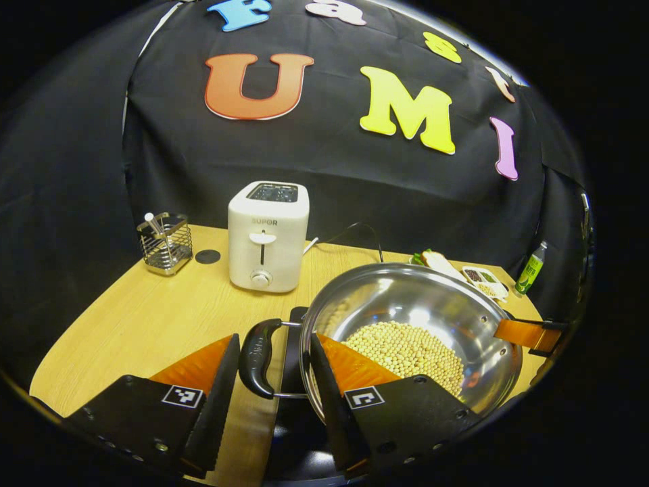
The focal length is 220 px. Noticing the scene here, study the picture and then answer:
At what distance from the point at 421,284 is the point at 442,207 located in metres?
0.495

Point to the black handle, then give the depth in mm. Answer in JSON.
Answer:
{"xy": [258, 357], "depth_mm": 117}

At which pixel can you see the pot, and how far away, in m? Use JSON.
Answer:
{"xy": [425, 312], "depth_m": 0.267}

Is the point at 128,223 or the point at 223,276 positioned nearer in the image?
the point at 223,276

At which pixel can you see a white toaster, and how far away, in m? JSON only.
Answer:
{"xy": [266, 236], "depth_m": 0.286}

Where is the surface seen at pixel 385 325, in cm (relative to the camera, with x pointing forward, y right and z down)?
(24.7, 8.0, 11.4)

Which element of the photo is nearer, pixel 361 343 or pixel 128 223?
pixel 361 343

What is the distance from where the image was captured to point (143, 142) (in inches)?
15.74

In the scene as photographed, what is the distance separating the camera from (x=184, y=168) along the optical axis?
1.565 ft

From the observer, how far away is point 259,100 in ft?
1.452

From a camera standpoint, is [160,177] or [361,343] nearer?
[361,343]

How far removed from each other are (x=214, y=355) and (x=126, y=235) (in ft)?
2.156

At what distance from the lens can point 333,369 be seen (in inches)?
3.96

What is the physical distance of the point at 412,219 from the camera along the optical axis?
0.657m

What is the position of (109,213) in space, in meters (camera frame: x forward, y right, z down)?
(0.383, -0.605, -0.107)

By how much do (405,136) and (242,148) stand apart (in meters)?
0.478

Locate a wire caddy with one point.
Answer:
[164,243]

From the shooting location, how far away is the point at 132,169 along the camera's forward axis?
41.8cm

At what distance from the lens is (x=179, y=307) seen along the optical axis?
0.254m

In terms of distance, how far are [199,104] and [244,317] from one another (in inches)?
24.21

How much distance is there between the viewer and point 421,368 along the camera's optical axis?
0.618 feet
